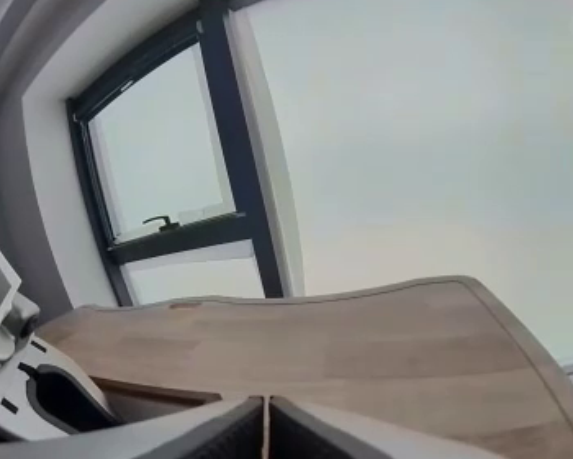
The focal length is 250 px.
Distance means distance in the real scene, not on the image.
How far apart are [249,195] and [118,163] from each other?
30.74 inches

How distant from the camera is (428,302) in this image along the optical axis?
0.388 metres

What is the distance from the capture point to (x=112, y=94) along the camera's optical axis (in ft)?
3.207

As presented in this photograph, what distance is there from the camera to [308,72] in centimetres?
82.9

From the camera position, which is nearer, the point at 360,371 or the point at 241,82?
the point at 360,371

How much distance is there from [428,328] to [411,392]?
132 mm

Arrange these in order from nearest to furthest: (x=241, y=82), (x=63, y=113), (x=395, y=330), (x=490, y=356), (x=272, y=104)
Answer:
(x=490, y=356)
(x=395, y=330)
(x=241, y=82)
(x=272, y=104)
(x=63, y=113)

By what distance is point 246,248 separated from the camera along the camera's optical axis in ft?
3.114

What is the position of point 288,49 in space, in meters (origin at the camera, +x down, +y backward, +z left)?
(-0.652, -0.829, -0.018)

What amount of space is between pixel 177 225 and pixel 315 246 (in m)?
0.607

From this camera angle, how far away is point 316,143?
34.08 inches

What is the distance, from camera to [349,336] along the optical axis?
0.339m

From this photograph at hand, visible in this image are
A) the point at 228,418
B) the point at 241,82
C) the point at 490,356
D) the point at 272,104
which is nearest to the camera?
the point at 228,418

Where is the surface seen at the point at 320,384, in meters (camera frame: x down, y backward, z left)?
(0.177, -0.250, -0.042)

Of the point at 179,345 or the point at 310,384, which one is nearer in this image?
the point at 310,384

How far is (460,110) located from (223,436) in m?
1.004

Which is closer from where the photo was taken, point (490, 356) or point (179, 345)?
point (490, 356)

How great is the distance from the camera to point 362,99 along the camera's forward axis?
0.801 m

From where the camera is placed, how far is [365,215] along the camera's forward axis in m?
0.862

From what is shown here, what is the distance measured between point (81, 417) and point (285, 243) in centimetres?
82.5

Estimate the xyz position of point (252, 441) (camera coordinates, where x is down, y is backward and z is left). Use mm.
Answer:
(82, -74, 12)

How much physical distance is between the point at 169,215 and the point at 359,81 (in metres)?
0.937

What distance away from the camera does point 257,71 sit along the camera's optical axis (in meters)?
0.861
